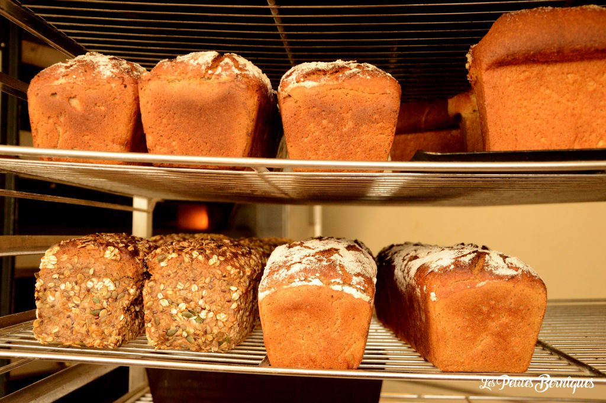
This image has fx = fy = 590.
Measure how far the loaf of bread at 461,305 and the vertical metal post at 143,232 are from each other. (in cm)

About 49.8 cm, straight-line.

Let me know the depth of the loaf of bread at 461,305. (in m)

Roughly 0.539 m.

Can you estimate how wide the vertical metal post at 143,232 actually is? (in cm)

About 2.4 cm.

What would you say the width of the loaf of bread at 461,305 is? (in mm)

118 mm, roughly.

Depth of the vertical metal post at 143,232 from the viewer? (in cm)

Close to 85.9 cm.

